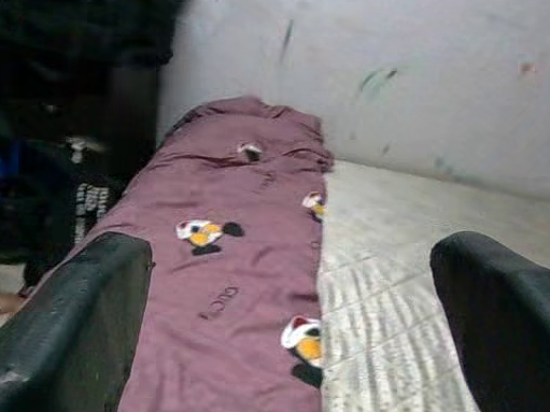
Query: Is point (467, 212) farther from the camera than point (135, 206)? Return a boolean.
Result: True
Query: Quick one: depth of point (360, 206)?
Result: About 43.2 inches.
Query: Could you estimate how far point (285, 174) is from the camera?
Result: About 43.6 inches.
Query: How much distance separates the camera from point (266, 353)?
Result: About 21.8 inches.
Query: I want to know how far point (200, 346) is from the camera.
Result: About 21.4 inches.
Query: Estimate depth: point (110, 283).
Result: About 2.9 inches.
